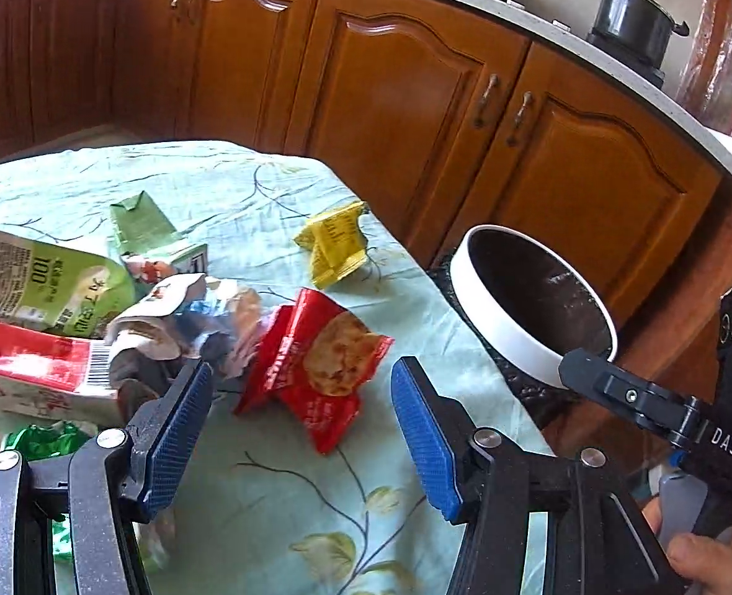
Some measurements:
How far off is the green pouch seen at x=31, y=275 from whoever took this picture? Somewhere near 15.1 cm.
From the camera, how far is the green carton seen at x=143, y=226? I'd say 22.6 cm.
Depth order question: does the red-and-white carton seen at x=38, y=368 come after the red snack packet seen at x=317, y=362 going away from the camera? No.
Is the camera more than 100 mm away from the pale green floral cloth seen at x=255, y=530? Yes.
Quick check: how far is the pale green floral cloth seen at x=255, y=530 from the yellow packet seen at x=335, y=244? The distance is about 20.3 cm.
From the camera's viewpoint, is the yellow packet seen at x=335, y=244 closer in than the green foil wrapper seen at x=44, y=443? No.
